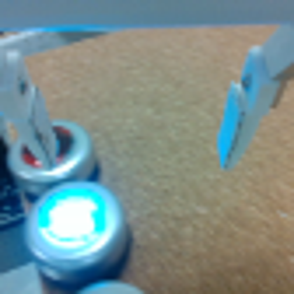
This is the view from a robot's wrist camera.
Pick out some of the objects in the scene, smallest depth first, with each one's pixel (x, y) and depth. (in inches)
silver metal can: [78, 236]; 9.2 in
silver metal can: [78, 159]; 11.3 in

